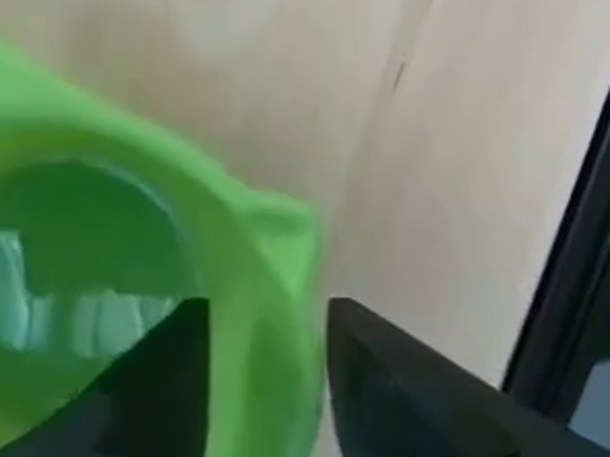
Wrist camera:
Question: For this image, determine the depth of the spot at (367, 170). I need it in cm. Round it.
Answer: 15 cm.

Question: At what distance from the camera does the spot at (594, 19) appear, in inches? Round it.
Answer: 6 in.

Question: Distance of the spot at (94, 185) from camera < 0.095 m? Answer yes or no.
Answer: No.

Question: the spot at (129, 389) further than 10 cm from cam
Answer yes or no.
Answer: No.

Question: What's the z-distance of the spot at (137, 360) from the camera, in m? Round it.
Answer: 0.08 m.

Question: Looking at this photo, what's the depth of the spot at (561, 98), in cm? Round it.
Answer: 15 cm.

